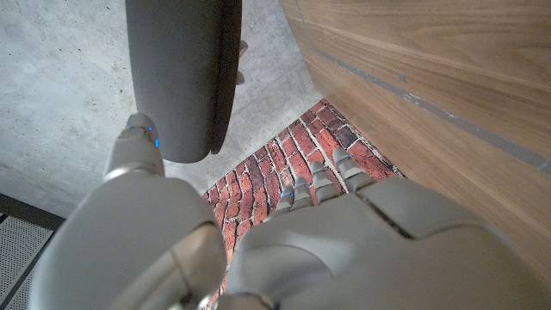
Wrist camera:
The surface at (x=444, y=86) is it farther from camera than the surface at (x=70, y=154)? no
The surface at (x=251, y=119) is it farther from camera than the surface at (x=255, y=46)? yes
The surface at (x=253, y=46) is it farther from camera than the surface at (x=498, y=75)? yes
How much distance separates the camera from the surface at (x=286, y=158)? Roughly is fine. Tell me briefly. Roughly 33 inches from the viewpoint.
